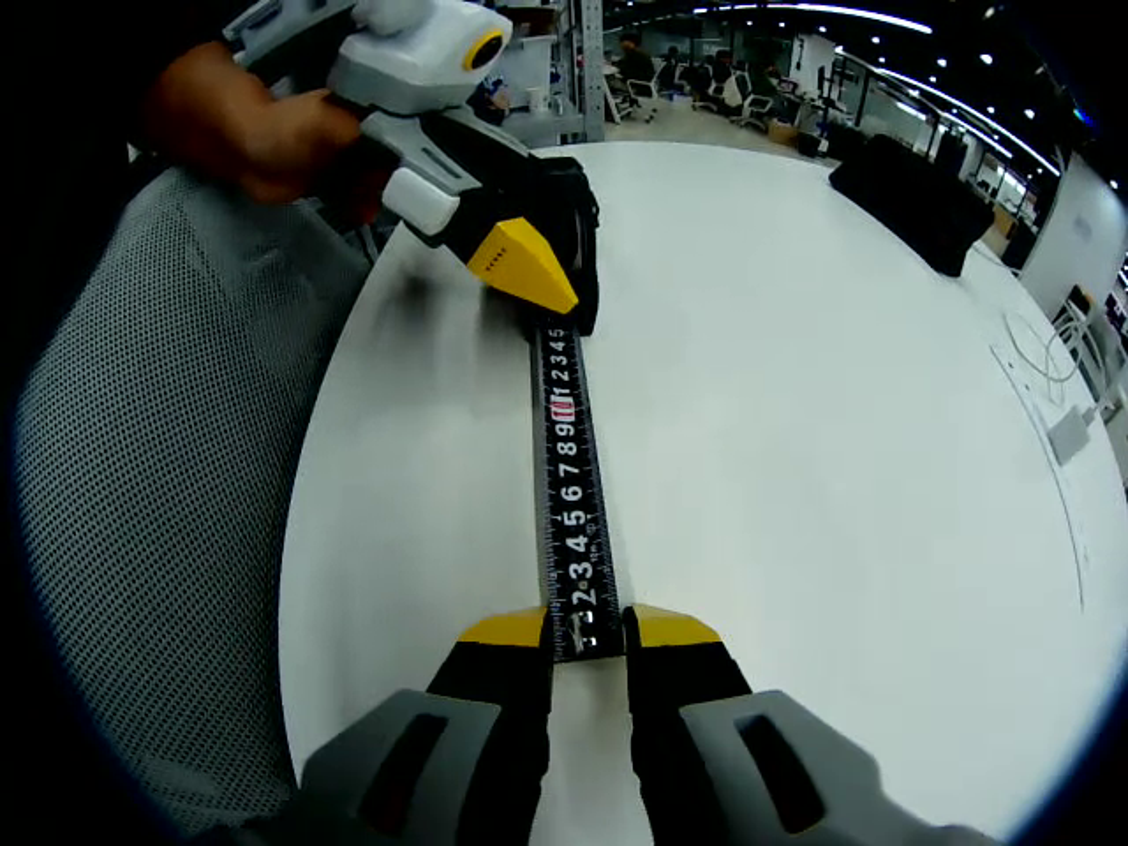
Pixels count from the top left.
**Question:** Along the viewing direction, how far away is the black numbered blade at (x=577, y=568)? [cm]
**Answer:** 11.8 centimeters

**Question:** Would you say the black numbered blade at (x=577, y=568) is wider than 1 centimeter?
**Answer:** yep

